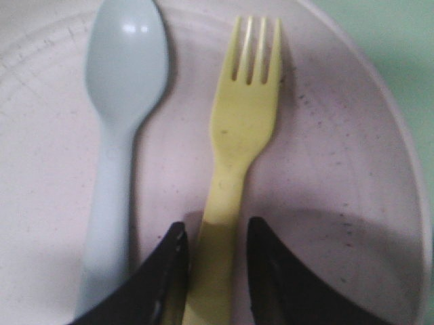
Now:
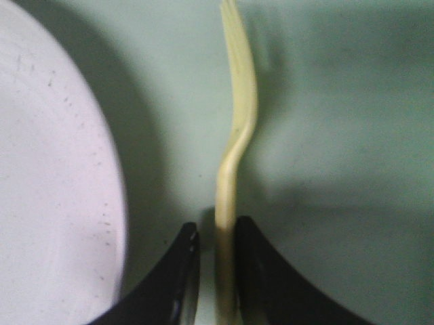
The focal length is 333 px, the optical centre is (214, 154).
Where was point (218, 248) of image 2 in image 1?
moved
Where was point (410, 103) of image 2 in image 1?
out of view
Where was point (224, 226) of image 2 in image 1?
moved
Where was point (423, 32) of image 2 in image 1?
out of view
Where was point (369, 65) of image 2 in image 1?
out of view
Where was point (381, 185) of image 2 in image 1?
out of view
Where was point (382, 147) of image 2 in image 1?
out of view
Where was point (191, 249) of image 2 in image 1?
on the gripper
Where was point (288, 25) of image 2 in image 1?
out of view
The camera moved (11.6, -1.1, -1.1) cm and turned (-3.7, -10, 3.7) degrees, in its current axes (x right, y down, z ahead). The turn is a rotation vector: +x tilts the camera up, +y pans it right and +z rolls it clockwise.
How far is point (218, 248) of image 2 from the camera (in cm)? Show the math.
Match in image 1: it moved, so can't triangulate
Depth by eye: about 11.3 cm
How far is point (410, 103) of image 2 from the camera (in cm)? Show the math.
Match in image 1: out of view, so can't triangulate
Depth by eye: about 11.7 cm
